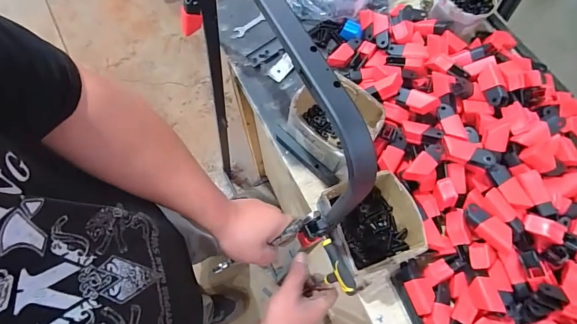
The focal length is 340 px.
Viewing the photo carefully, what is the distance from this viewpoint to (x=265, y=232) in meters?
0.475

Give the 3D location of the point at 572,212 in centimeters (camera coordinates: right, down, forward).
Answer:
(51.1, 9.0, 61.5)

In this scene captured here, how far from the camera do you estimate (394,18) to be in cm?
75.0

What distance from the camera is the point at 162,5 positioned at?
187.0 centimetres

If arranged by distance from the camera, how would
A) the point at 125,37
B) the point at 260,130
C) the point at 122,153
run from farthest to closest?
the point at 125,37 → the point at 260,130 → the point at 122,153

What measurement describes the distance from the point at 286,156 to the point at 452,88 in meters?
0.340

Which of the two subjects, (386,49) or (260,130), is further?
(260,130)

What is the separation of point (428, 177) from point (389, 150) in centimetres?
8.4

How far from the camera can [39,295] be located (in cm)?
23.2

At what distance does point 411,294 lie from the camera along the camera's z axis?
1.873ft

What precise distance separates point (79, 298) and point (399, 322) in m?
0.506

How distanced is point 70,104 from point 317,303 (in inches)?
15.76

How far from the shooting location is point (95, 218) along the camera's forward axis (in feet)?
0.909

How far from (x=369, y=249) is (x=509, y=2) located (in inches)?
39.24

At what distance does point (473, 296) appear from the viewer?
1.813ft

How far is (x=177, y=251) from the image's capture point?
452 millimetres

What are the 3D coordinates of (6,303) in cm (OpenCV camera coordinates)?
(-17.6, 8.9, 21.3)

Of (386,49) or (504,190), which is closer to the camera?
(504,190)

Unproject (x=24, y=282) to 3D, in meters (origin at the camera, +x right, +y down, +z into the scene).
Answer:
(-0.173, 0.079, 0.224)

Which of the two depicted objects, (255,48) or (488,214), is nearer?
(488,214)

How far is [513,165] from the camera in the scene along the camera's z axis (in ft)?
1.956

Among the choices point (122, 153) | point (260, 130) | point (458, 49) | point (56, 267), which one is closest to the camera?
point (56, 267)

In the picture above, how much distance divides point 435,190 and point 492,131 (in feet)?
0.452
